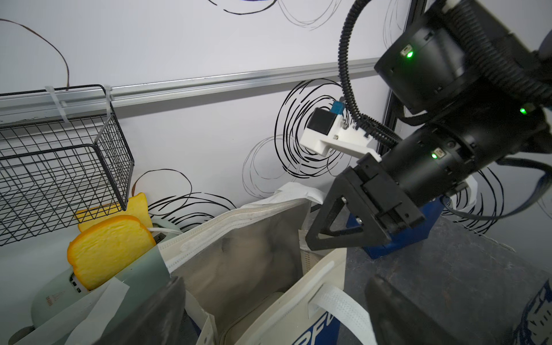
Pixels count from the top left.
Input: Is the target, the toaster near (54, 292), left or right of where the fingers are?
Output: left
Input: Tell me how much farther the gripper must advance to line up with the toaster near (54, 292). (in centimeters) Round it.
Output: 13
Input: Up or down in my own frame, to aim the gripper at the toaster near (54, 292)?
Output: down
